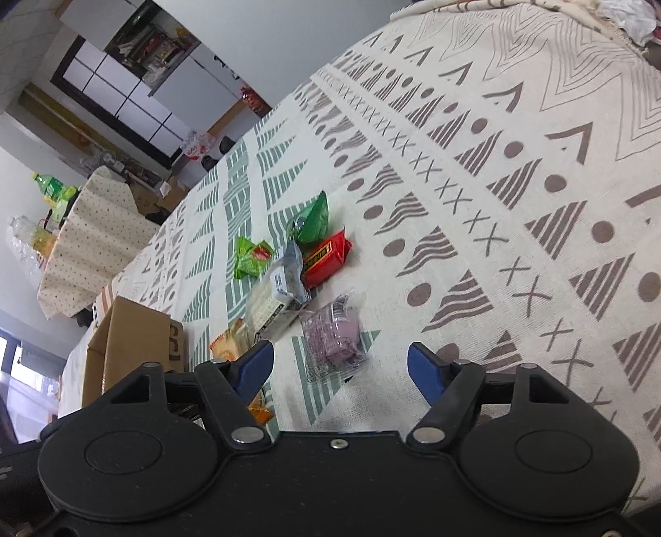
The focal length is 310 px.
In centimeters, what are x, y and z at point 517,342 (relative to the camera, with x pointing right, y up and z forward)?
(9.3, -3.6, 13.7)

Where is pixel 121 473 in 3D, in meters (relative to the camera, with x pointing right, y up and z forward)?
(-0.039, -0.036, 0.036)

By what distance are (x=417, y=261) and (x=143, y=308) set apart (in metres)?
0.289

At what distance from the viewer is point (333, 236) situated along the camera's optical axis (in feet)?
0.783

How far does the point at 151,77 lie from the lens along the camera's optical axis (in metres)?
1.904

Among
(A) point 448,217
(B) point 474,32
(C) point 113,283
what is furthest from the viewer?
(C) point 113,283

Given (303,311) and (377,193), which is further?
(377,193)

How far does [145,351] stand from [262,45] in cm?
138.2

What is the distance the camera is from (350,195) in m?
0.274

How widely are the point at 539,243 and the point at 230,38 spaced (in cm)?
145.8

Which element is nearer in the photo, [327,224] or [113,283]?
[327,224]

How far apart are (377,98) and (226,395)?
35.4 centimetres

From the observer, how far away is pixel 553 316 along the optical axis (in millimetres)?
130

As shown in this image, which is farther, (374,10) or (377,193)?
(374,10)

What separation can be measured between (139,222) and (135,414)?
1054mm

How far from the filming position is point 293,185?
1.121 feet

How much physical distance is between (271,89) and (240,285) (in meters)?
1.328

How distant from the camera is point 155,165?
277.1cm

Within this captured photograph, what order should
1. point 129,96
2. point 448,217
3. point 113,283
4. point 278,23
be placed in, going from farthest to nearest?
point 129,96
point 278,23
point 113,283
point 448,217

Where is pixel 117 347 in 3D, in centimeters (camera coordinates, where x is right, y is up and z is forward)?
(-21.8, -7.4, 24.0)

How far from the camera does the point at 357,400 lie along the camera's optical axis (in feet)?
0.583

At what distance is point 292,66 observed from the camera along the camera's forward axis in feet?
3.945

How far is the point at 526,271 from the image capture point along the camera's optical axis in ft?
0.490
